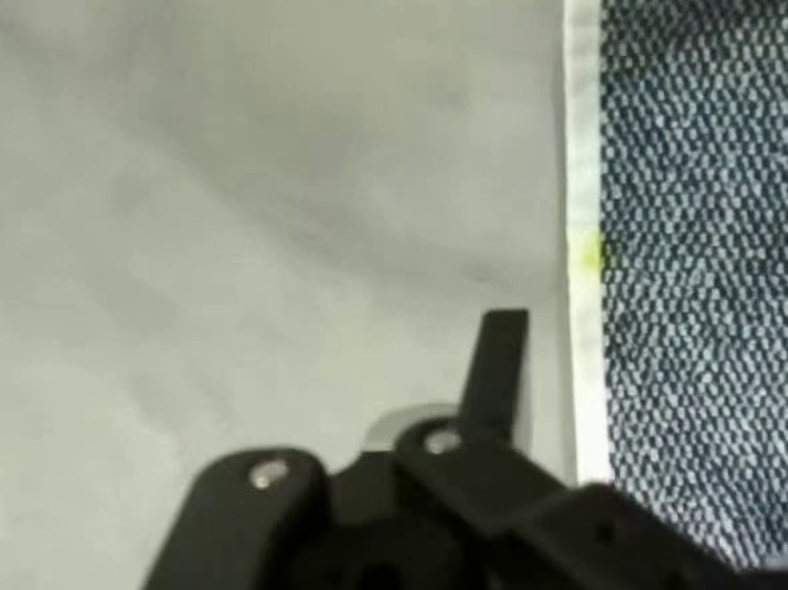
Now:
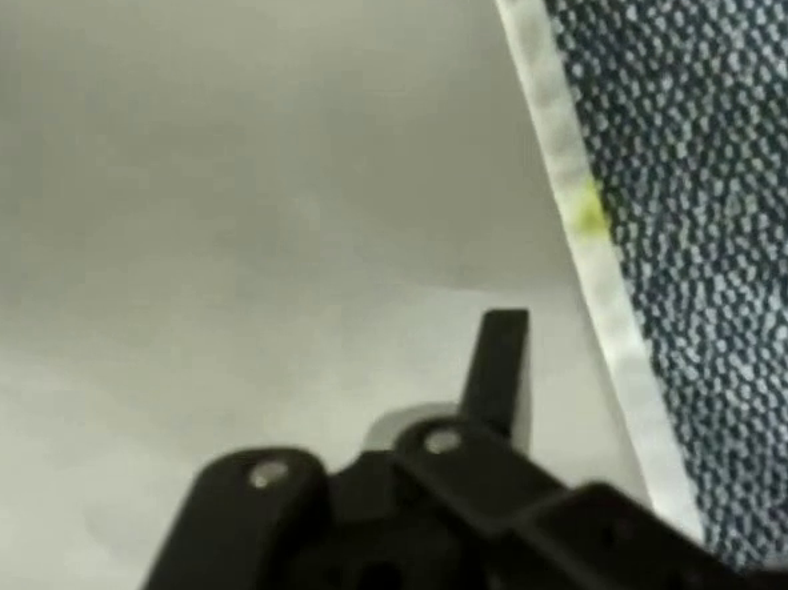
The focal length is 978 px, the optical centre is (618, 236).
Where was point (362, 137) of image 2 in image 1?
[434, 155]
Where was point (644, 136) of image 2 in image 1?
[645, 210]
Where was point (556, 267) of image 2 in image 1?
[553, 291]
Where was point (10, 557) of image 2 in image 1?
[65, 400]
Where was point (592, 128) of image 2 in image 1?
[609, 195]
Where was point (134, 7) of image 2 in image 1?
[291, 16]
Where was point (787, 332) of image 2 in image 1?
[711, 379]
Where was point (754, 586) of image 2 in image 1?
on the gripper
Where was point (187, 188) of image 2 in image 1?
[291, 157]
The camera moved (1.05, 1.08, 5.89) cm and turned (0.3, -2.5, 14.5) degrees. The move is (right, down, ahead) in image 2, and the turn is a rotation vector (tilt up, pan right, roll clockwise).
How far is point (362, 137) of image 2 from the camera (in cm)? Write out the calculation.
Same point in image 1: (434, 155)
Lens distortion: small
Without the rotation = (434, 155) rotated by (-0.3, 2.5, -14.5) degrees = (464, 204)
Parallax in x = 464 − 362 = 102 px
Pixels from centre = 464 − 618 = -154 px
Depth = (focal length × move right − pixels from centre × move ahead) ÷ parallax = (978 × 1.05 − (-154) × 5.89) ÷ 102 = (1026.9 − (-907.06)) ÷ 102 = 1933.96 ÷ 102 = 19.0 cm
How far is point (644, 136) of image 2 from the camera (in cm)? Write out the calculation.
Same point in image 1: (645, 210)
Lens distortion: small
Without the rotation = (645, 210) rotated by (-0.3, 2.5, -14.5) degrees = (681, 204)
Parallax in y = 204 − 136 = 68 px
Pixels from centre = 204 − 236 = -32 px
Depth = (focal length × move down − pixels from centre × move ahead) ÷ parallax = (978 × 1.08 − (-32) × 5.89) ÷ 68 = (1056.24 − (-188.48)) ÷ 68 = 1244.72 ÷ 68 = 18.3 cm
